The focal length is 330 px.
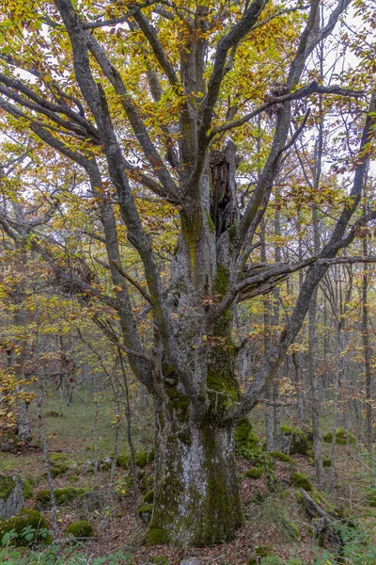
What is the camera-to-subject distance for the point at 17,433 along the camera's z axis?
11867mm

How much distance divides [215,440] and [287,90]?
483 cm

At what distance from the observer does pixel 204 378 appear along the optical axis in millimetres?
4309

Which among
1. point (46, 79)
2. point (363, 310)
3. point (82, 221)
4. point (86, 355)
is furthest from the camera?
point (86, 355)

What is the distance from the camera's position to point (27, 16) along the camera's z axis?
3535mm

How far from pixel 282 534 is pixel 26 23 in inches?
290

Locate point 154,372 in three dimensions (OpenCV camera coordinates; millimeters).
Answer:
(-486, 1307, 4824)

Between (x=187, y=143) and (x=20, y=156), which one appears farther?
(x=20, y=156)

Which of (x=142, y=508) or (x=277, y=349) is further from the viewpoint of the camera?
(x=142, y=508)

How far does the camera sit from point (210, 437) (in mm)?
4742

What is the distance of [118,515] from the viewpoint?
6.26 m

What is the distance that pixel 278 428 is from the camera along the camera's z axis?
11016mm

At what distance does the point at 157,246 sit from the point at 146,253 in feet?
11.8

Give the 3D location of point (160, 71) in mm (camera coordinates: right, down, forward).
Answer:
(-506, -3850, 6043)

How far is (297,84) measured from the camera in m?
4.69

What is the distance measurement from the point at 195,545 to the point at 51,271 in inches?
170

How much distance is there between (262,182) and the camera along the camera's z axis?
4652 mm

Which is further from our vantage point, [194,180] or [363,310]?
[363,310]

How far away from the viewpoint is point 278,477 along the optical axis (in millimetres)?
7289

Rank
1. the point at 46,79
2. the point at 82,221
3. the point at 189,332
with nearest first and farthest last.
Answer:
1. the point at 46,79
2. the point at 189,332
3. the point at 82,221

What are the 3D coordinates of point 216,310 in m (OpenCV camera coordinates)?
(0.38, 0.37, 4.39)

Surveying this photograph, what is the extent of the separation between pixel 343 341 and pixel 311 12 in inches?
471

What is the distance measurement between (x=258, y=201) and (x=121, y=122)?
11.0 feet
